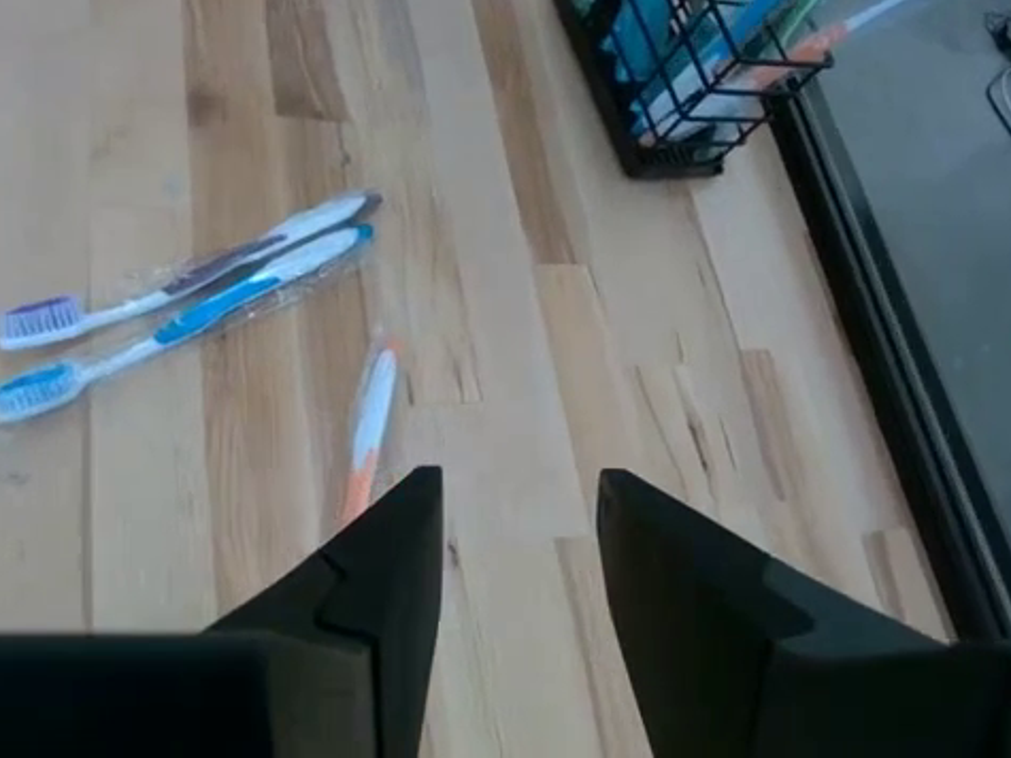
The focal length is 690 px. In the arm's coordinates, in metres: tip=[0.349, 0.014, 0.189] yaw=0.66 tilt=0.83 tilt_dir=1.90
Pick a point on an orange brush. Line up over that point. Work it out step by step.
Orange brush: pixel (367, 426)
Where the gripper would land: (315, 605)
Gap right in the image ≈ 0.016 m
Gap up in the image ≈ 0.079 m
Image right, in the arm's axes = (cos(yaw), sin(yaw)) = (cos(0.66), sin(0.66)) = (0.790, 0.613)
Image up, in the arm's axes = (-sin(yaw), cos(yaw)) = (-0.613, 0.790)
Move = gap right × image right + gap up × image up = 0.016 × (0.790, 0.613) + 0.079 × (-0.613, 0.790) = (-0.036, 0.072) m
Target = tip + move = (0.349, 0.014) + (-0.036, 0.072) = (0.313, 0.086) m
Length of the move = √((-0.036)² + 0.072²) = 0.080 m
Lined up to begin with (within 0.02 m)? 0.080 ≥ 0.02, so no
